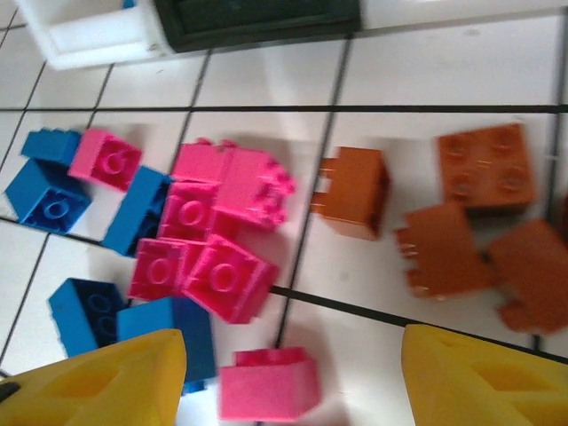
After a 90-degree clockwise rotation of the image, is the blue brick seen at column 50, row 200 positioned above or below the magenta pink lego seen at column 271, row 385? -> Above.
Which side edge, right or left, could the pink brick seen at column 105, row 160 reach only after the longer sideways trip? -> Right.
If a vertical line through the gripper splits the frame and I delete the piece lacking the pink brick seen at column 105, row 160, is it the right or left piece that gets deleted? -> Right.
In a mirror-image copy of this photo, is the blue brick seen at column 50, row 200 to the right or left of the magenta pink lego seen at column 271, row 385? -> Right.
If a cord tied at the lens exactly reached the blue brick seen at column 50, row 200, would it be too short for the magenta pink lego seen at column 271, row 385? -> No.
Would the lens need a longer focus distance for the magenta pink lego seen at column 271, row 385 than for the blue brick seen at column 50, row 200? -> No.
